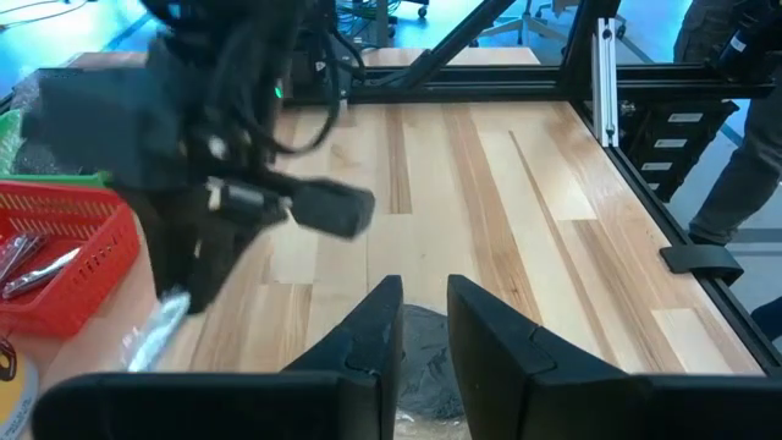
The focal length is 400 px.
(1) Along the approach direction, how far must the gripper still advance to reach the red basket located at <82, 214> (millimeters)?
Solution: approximately 219 millimeters
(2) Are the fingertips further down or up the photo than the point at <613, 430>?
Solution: up
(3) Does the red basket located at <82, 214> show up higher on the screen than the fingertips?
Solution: yes
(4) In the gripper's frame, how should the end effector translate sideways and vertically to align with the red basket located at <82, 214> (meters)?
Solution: 0.276 meters to the left; 0.051 meters down
